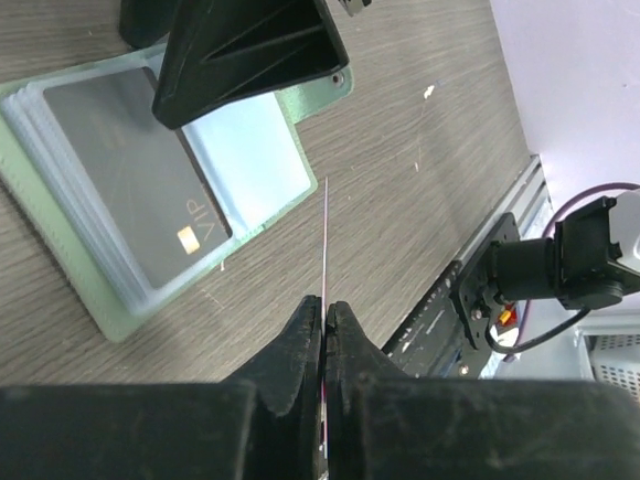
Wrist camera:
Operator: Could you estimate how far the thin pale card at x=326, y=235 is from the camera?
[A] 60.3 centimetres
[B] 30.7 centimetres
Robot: [B]
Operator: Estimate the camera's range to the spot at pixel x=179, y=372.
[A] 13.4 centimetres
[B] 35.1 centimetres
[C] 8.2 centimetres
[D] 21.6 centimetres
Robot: [D]
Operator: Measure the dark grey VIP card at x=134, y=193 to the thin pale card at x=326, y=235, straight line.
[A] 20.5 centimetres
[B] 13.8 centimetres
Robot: [B]
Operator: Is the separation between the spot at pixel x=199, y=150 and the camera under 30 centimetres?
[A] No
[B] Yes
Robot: [B]
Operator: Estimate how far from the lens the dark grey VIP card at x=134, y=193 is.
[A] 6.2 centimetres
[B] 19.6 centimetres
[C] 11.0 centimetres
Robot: [B]
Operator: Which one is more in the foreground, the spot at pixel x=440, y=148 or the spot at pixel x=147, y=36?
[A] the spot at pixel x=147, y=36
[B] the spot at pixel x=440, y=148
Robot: [A]
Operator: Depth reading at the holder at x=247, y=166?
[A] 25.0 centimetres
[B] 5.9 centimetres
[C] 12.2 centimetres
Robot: [A]
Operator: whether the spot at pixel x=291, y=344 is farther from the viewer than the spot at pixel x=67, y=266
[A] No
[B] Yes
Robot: [A]
